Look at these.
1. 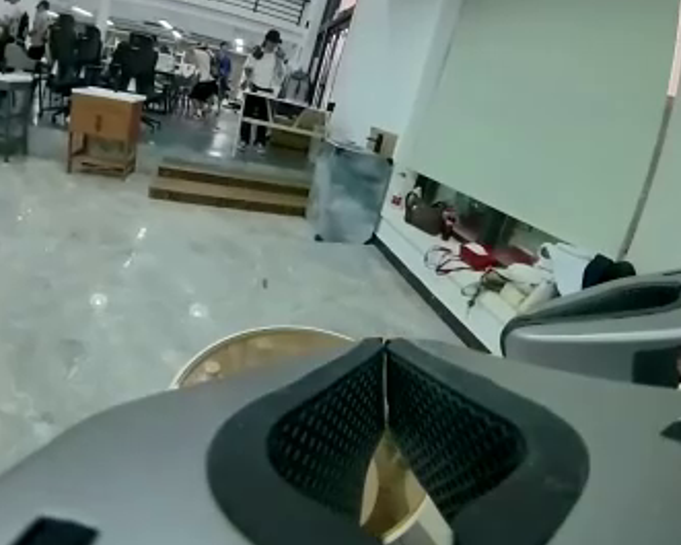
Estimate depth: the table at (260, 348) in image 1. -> approximately 0.90 meters
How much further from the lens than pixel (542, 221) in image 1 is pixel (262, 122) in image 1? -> approximately 1.69 meters
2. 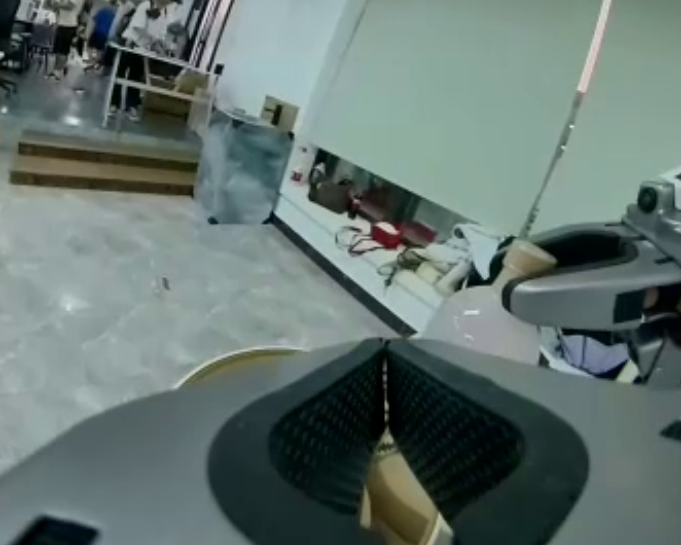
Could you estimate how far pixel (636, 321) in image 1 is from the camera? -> approximately 0.10 meters
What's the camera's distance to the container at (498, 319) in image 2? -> approximately 0.17 meters
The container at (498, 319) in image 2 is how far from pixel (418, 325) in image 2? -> approximately 1.62 meters
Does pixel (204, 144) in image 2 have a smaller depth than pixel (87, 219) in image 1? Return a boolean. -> false
